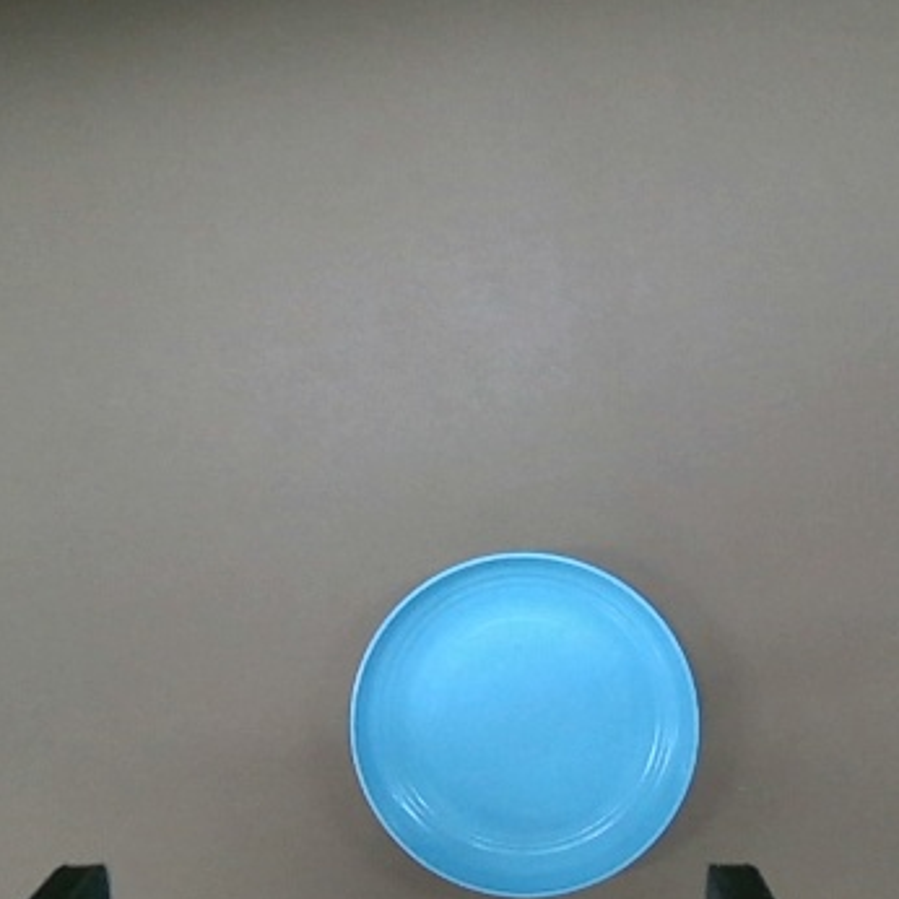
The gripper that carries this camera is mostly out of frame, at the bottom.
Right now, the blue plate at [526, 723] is 42.9 cm from the gripper tips.
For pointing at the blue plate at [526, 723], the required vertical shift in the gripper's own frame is down.
